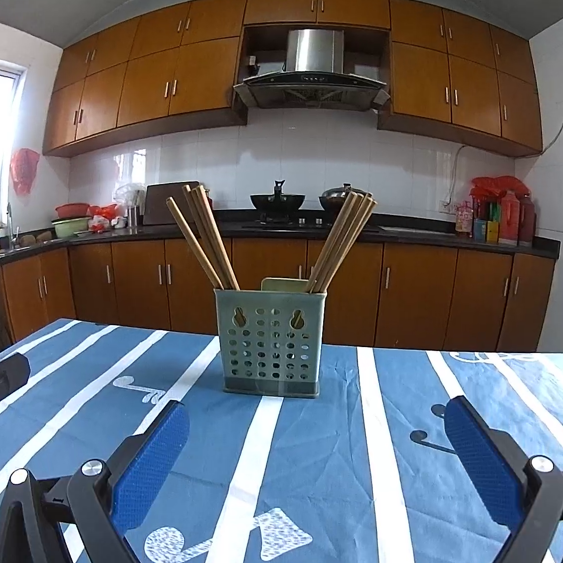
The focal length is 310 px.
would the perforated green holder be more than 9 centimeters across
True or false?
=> True
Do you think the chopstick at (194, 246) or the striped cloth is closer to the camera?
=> The striped cloth
